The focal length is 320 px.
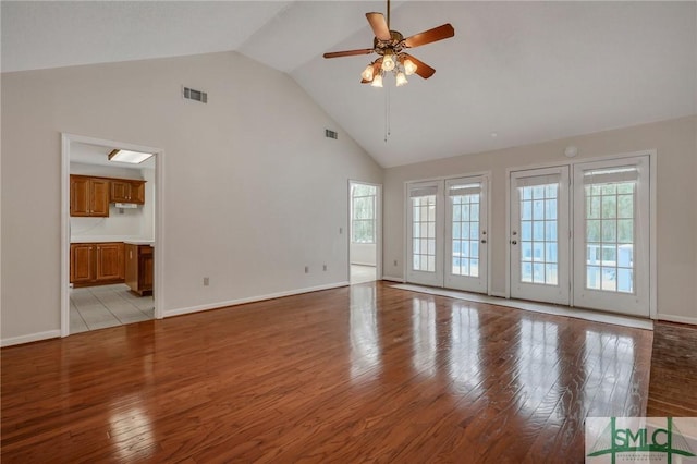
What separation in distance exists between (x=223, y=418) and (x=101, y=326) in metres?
2.94

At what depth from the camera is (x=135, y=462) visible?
165 centimetres

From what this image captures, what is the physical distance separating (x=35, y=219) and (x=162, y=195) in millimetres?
1243

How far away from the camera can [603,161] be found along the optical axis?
464 centimetres

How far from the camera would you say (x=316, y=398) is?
2297 mm

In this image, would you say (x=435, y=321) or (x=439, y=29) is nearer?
(x=439, y=29)

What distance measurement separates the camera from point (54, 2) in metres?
2.18

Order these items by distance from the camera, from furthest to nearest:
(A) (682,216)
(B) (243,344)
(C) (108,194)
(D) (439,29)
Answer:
(C) (108,194)
(A) (682,216)
(B) (243,344)
(D) (439,29)

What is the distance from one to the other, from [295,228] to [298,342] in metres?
2.70

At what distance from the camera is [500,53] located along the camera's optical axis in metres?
3.99

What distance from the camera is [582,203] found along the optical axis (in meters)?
4.81

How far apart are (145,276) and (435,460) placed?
5.45 meters

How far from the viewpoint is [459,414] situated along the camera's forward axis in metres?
2.09

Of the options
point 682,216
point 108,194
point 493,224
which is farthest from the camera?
point 108,194

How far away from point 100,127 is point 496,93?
16.7 feet

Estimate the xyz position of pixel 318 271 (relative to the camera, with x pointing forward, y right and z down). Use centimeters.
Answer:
(617, -57, 76)

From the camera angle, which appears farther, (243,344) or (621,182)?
(621,182)

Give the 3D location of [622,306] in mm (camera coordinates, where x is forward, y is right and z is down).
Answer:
(4496, 3802, 1036)

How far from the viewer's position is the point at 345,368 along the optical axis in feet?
9.11

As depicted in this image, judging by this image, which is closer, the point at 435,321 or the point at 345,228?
the point at 435,321

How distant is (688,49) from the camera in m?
3.35

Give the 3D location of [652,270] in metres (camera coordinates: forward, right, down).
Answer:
(4.26, 4.01, 0.51)

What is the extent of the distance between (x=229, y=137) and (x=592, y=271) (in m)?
5.75
